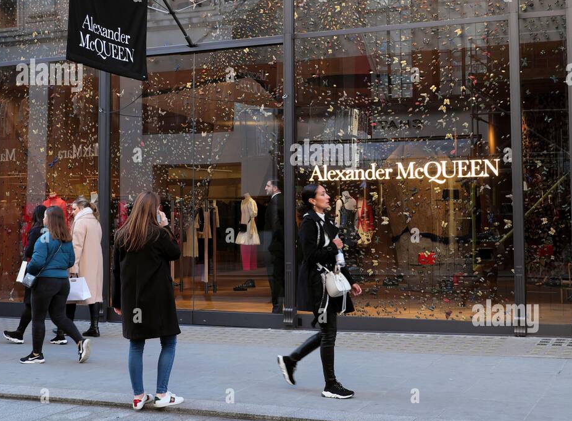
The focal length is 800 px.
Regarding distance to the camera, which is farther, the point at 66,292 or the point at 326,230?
the point at 66,292

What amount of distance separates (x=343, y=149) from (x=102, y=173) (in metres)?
4.08

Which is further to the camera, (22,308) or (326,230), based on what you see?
(22,308)

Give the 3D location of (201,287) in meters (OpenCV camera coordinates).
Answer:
(-1.30, 1.19, 12.38)

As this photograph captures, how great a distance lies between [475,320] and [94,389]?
521 cm

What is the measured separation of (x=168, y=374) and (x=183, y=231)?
580 centimetres

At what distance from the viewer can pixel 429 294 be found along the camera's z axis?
10.9 m

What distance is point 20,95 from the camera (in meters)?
13.9

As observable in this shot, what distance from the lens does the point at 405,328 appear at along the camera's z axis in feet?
35.8

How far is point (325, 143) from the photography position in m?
11.5

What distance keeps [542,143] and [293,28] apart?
3977 millimetres

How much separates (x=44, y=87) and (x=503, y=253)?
8.17 m

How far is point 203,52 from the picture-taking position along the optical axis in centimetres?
1240

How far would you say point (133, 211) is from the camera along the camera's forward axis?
6.77 meters

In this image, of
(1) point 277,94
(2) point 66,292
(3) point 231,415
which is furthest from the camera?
(1) point 277,94

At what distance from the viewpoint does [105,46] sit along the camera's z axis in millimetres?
10550

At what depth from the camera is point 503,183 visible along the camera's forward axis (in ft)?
34.2

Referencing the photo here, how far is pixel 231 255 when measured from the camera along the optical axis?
39.8 feet

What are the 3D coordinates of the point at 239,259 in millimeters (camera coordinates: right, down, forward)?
(-704, 738, 12077)

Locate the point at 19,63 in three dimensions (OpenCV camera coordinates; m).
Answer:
(-4.59, -2.54, 13.87)

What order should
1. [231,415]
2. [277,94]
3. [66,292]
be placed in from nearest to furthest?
[231,415], [66,292], [277,94]

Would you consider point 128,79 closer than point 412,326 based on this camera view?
No

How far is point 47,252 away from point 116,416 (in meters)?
3.26
